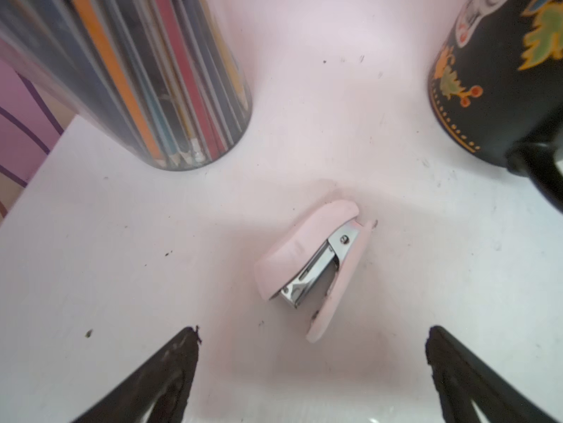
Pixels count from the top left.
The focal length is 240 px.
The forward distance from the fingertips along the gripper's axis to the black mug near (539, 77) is 47 millimetres.
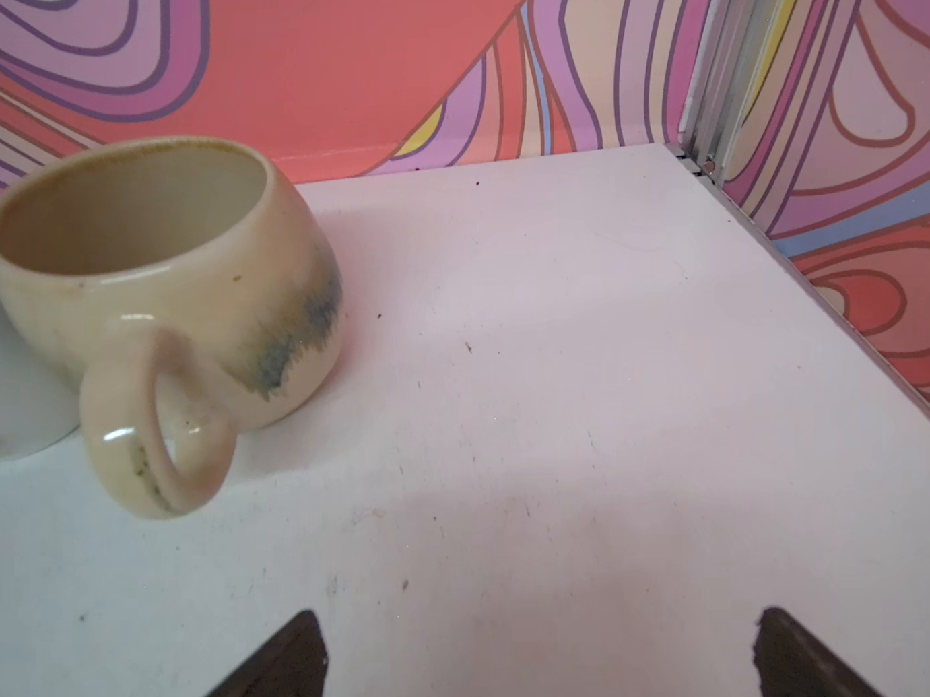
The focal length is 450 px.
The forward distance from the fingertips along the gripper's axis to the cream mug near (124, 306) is 64 millimetres.
